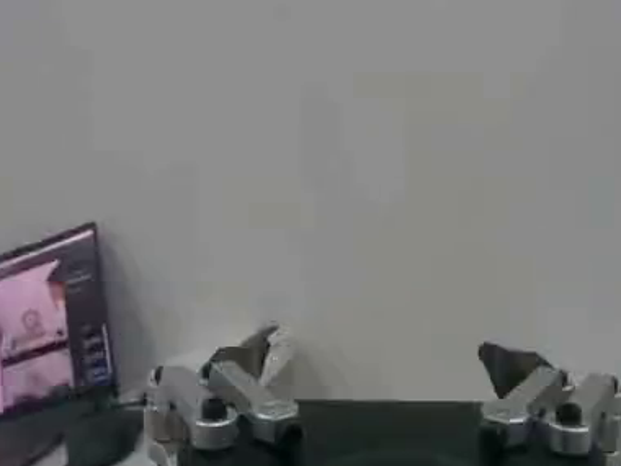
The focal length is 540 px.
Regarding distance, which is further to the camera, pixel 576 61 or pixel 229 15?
pixel 229 15

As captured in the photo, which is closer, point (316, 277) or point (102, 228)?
point (316, 277)

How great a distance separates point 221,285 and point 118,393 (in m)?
0.21

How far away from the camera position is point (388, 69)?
674 mm

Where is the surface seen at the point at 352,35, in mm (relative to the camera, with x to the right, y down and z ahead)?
(55, -254, 683)

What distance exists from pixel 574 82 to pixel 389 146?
23.2cm

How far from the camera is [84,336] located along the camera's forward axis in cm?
81.6

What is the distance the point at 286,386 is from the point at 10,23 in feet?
2.27

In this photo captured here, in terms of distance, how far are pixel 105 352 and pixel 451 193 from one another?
1.759 ft

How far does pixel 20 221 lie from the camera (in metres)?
0.90

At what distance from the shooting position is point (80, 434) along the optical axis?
21.56 inches

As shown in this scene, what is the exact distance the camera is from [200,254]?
31.60 inches

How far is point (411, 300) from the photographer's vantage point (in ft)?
2.33

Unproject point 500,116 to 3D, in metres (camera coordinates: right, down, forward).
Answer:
(0.233, -0.142, 0.639)

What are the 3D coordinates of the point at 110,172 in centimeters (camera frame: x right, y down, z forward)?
(-30.0, -9.2, 83.2)

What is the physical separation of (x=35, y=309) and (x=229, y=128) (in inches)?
16.42

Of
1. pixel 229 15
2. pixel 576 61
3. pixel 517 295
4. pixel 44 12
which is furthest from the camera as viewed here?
pixel 44 12

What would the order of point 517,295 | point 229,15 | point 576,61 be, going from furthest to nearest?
1. point 229,15
2. point 517,295
3. point 576,61

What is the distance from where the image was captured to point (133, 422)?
0.57m

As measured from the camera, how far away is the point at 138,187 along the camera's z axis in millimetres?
820

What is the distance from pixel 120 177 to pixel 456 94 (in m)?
0.51

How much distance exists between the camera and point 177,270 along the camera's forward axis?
2.687ft

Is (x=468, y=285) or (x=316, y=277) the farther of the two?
(x=316, y=277)
